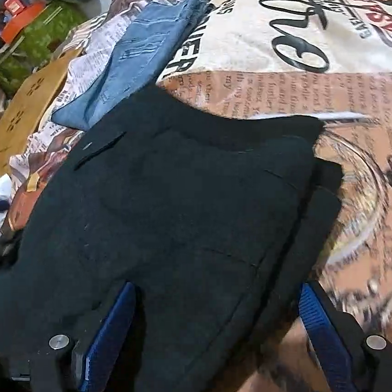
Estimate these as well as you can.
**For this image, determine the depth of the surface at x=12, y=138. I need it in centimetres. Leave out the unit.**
63.2

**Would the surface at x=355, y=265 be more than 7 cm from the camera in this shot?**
Yes.

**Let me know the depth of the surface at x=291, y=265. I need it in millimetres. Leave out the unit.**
125

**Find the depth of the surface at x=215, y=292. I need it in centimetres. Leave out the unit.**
11.3

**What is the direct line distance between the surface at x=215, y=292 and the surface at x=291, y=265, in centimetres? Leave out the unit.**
3.9

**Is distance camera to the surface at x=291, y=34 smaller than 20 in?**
Yes.

